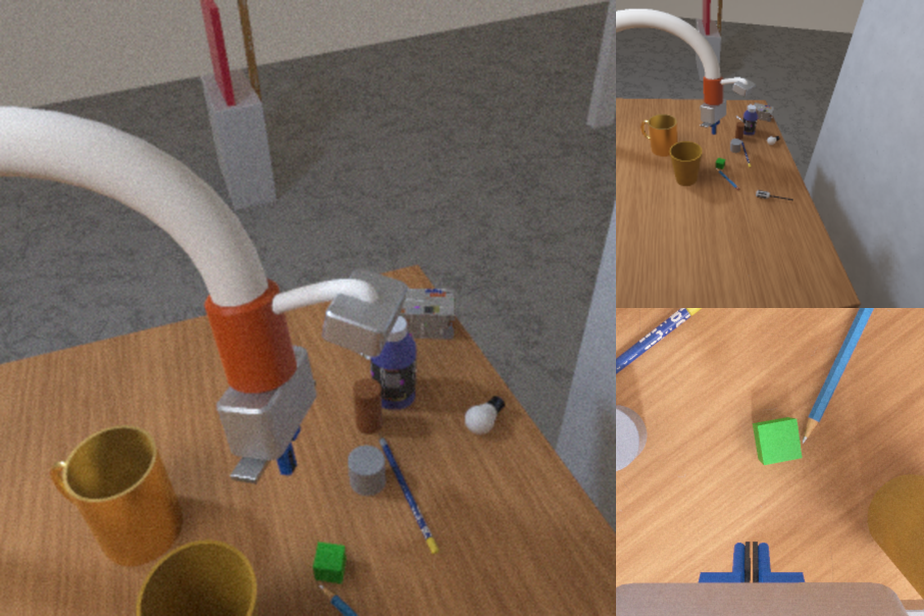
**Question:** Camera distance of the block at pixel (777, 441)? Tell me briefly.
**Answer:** Close to 24.2 cm.

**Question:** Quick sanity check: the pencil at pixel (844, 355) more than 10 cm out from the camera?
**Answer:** yes

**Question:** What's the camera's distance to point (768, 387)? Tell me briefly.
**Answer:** Approximately 25.9 cm.

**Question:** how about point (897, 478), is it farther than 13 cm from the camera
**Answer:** yes

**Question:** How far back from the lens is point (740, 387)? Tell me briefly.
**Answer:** 25.5 cm from the camera.

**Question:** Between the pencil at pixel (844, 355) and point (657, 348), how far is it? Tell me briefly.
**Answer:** approx 12.0 cm

